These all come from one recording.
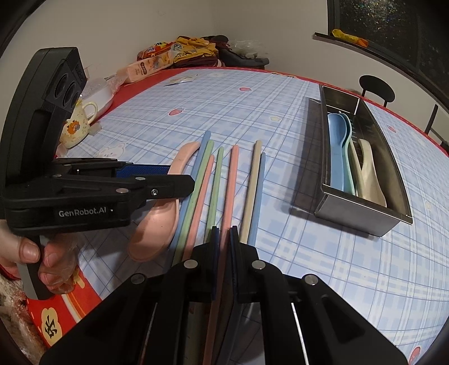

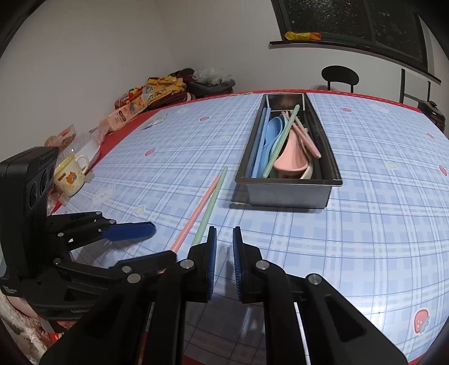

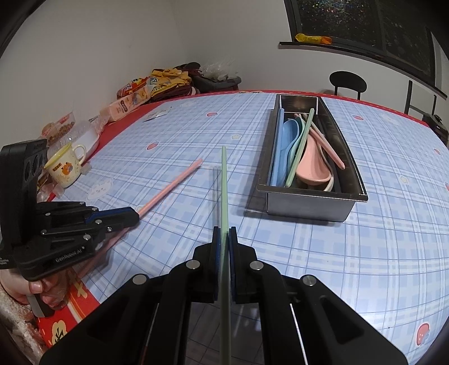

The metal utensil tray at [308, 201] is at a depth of 0.133 m.
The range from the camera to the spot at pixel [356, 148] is 0.212 m.
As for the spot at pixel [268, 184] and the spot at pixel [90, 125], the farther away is the spot at pixel [90, 125].
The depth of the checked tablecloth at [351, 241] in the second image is 0.120 m.
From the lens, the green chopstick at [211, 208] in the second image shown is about 0.195 m away.
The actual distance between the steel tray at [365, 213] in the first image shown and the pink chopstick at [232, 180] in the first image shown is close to 0.125 m.
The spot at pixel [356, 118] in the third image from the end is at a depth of 0.243 m.
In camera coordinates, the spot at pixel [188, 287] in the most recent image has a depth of 0.065 m.
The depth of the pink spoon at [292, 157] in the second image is 0.193 m.
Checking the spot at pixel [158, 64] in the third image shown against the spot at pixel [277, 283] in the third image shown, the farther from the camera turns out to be the spot at pixel [158, 64] in the third image shown.
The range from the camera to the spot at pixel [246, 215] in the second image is 0.176 m.
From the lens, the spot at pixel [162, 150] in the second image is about 0.345 m away.
